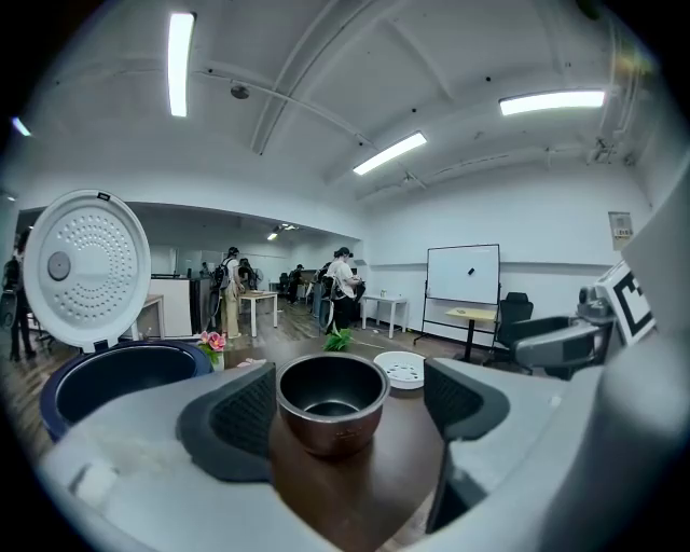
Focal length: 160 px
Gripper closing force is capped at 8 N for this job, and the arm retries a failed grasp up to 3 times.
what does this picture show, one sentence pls A fisheye view from a gripper facing a cooking pot and an open rice cooker on a table, with people working in the room behind.
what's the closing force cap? 8 N
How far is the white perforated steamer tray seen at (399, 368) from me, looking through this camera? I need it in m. 0.58m
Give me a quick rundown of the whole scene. A gripper is positioned over a dark brown table holding an open rice cooker, its inner pot, a white perforated tray and some artificial-looking flowers and leaves. Behind it is a white-walled room with several people, light-topped tables, a whiteboard and a black office chair. Long bright ceiling lights run overhead.
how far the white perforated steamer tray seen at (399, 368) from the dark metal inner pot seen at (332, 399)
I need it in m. 0.31m
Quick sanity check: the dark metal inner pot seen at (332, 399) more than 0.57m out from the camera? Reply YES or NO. NO
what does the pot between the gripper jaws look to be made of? Metal, with a dark coating inside
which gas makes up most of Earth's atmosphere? Nitrogen
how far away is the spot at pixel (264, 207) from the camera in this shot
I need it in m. 2.52m
